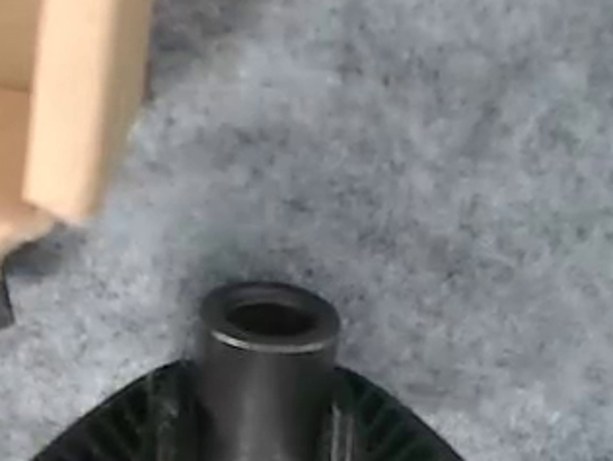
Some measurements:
The image puts the black cylindrical sleeve at pixel [263, 456] at a depth of 0.11 m.
Comparing how far the surface at [598, 382] and the surface at [72, 183] are from the camera, the farther is the surface at [598, 382].
The surface at [123, 288] appears at a camera distance of 0.12 m.
Looking through the camera, the surface at [119, 362] is about 0.12 m away.
From the lens, the surface at [26, 390] is about 0.13 m away.
The depth of the surface at [333, 90] exceeds that of the surface at [94, 201] by 0.04 m.
